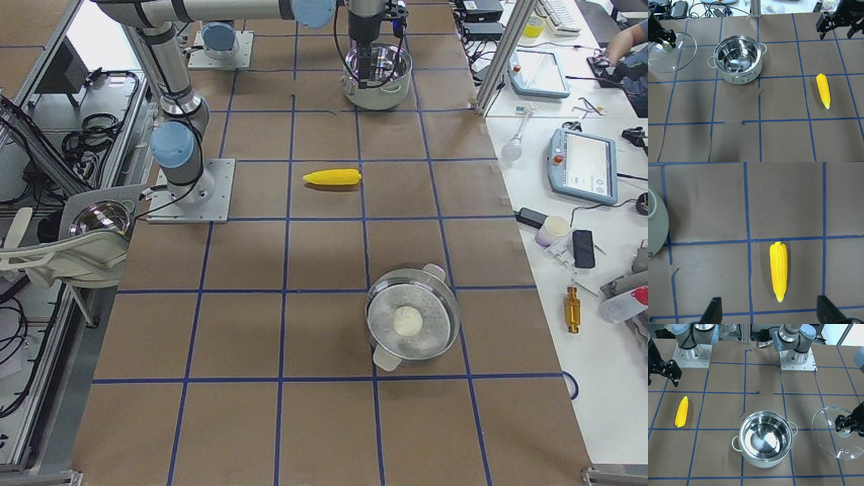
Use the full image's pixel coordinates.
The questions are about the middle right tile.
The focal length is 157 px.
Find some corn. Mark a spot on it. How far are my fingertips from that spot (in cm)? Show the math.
Where the fingertips would meet: pixel (768, 300), depth ≈ 16.0 cm
Corn: pixel (778, 269), depth ≈ 45.4 cm
Forward = object depth - fingertip depth = 45.4 - 16.0 = 29.4 cm
Right of the fingertips ≈ 5.2 cm
Down from the fingertips ≈ 1.8 cm
Straight-line distance = √(forward² + right² + down²) = √(29.4² + 5.2² + 1.8²) = 29.9 cm
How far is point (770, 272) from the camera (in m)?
0.50
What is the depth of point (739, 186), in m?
0.46
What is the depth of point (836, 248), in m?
0.49
